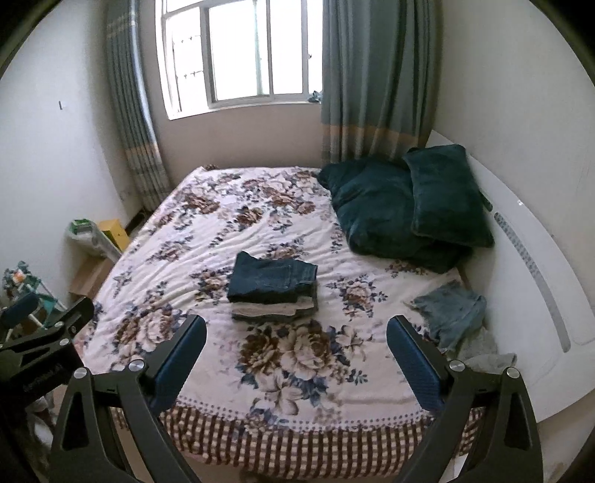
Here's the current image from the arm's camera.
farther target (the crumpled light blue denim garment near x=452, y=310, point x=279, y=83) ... point x=279, y=83
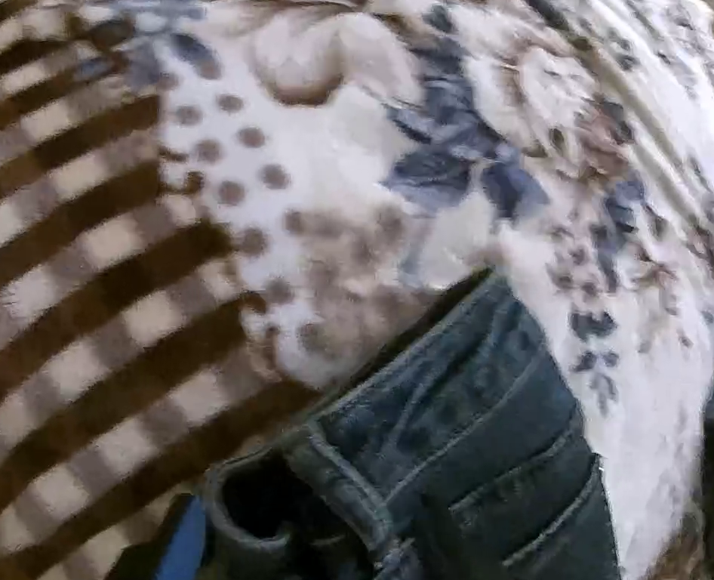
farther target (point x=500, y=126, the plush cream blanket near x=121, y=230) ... point x=500, y=126
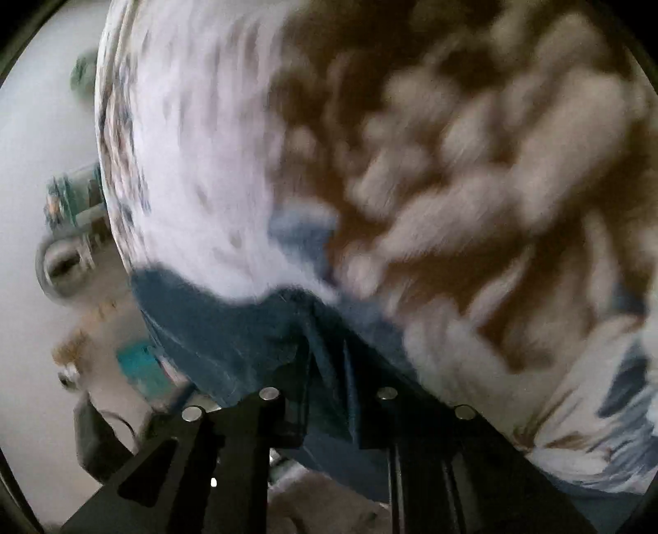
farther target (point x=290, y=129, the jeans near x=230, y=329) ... the jeans near x=230, y=329
